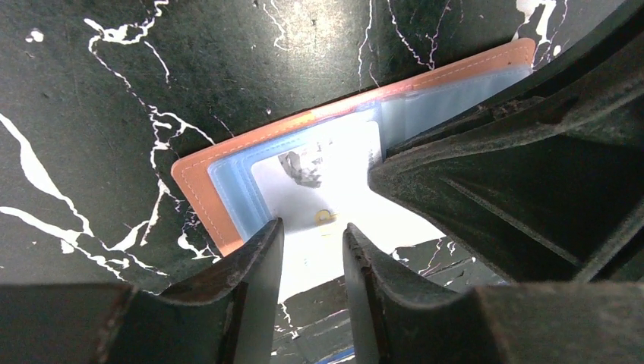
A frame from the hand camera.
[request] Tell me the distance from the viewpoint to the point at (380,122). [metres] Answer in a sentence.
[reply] Relative to the camera, the point at (380,122) sits at a depth of 0.138 meters.
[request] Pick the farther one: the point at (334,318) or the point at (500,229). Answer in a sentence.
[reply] Of the point at (334,318) and the point at (500,229), the one sitting further away is the point at (334,318).
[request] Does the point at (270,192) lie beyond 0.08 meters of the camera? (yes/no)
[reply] Yes
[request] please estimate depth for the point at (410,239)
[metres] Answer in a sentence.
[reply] Seen from the camera, the point at (410,239) lies at a depth of 0.198 meters.
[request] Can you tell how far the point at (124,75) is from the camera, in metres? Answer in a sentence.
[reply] As far as I can tell, the point at (124,75) is 0.102 meters from the camera.
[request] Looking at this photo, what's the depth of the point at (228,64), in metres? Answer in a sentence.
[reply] The distance between the lens and the point at (228,64) is 0.110 meters.
